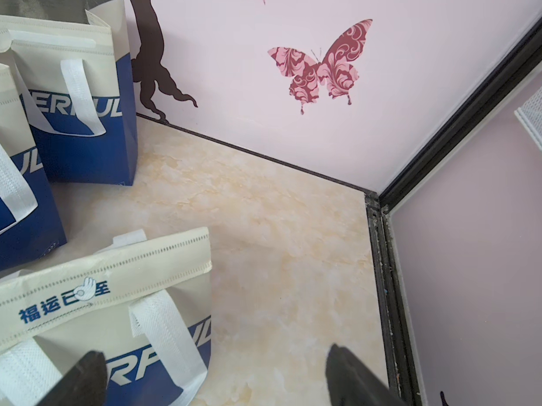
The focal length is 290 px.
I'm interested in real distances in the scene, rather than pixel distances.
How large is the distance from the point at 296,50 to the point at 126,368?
1.800 ft

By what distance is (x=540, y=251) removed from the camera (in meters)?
0.444

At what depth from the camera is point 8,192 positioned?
0.238 m

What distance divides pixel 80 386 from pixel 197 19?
604 millimetres

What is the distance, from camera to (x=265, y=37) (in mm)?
554

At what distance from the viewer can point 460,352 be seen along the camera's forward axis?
1.644 feet

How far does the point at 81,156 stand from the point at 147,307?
0.330m

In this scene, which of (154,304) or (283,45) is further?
(283,45)

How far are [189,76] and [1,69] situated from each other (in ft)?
1.402

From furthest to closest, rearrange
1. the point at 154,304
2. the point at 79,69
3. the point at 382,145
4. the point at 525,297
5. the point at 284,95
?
1. the point at 382,145
2. the point at 284,95
3. the point at 525,297
4. the point at 79,69
5. the point at 154,304

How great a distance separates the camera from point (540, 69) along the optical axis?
1.717 ft

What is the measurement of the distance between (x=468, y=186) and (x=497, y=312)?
205 millimetres

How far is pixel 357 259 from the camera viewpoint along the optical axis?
59.9cm

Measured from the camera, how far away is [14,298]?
143 mm

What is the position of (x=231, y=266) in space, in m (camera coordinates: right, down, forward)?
(-0.070, 0.099, 0.493)

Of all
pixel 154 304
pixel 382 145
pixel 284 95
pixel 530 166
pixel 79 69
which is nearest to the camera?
pixel 154 304

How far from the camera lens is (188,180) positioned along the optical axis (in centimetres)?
57.1

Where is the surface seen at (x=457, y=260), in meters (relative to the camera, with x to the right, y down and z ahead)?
(0.300, 0.088, 0.558)

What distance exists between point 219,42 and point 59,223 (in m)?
0.424

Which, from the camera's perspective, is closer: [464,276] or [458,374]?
[458,374]

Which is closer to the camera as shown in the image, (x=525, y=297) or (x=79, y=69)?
(x=79, y=69)

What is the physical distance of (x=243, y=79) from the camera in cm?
61.2

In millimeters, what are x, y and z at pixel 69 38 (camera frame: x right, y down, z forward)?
(-236, -182, 305)
